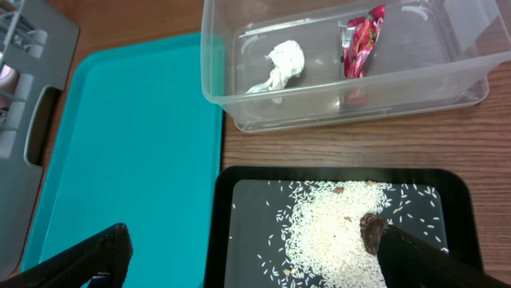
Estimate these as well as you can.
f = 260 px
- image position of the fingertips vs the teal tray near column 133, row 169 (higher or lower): lower
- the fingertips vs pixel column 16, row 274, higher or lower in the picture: higher
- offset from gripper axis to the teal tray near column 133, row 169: 7.4 in left; 5.3 in down
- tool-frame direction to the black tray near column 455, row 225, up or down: down
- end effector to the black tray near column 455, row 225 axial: 5.5 in
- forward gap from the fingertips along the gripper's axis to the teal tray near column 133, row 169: 10.9 in
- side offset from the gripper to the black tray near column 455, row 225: 8.4 in right
